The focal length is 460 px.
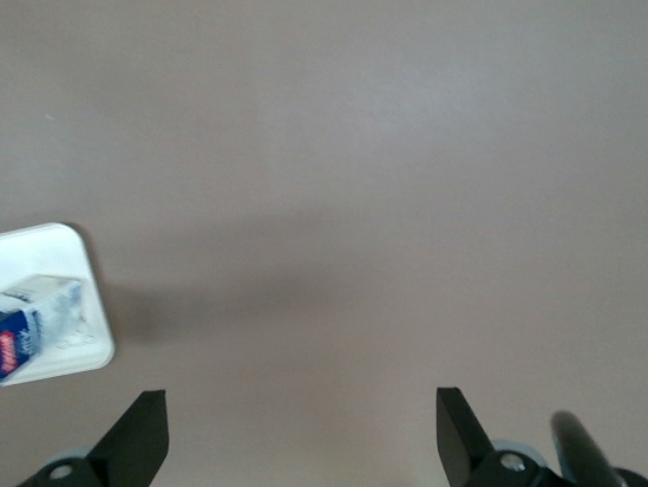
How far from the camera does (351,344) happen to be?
0.67 m

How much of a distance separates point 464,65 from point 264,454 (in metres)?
0.63

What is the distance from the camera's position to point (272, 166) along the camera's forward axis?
2.048 feet

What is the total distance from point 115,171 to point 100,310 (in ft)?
0.67

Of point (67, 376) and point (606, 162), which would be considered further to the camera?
point (67, 376)

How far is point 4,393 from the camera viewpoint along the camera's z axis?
71.7 cm

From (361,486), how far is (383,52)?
640 millimetres

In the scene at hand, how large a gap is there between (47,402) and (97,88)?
1.585 feet

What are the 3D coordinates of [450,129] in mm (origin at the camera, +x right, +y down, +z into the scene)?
(169, -152, 601)

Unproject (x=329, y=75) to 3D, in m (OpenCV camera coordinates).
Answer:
(0.008, -0.222, 0.595)

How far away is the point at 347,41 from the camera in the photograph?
58.6 centimetres

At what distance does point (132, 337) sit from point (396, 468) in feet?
1.46

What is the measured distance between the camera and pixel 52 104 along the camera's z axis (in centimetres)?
62.3

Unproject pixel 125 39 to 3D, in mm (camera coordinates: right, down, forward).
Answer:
(-264, -271, 601)

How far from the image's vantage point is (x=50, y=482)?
102mm

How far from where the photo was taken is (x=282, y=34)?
58.9 cm

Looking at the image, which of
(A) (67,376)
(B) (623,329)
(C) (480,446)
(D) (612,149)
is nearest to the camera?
(C) (480,446)

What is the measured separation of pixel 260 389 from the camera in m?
0.69

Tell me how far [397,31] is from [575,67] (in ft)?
0.78

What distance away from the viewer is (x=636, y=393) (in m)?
0.66

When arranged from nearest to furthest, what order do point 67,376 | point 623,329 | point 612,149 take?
point 612,149 < point 623,329 < point 67,376

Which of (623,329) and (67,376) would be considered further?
(67,376)

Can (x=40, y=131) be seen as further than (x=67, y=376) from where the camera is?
No
